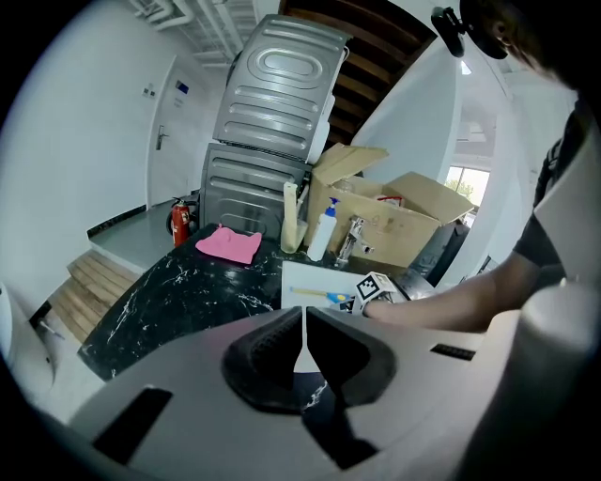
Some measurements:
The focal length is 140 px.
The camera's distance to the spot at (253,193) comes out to 653 millimeters.
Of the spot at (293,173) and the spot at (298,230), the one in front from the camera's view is the spot at (298,230).
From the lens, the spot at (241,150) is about 562 millimeters away.
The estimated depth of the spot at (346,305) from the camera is 381 millimeters.
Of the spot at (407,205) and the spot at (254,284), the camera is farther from the spot at (407,205).
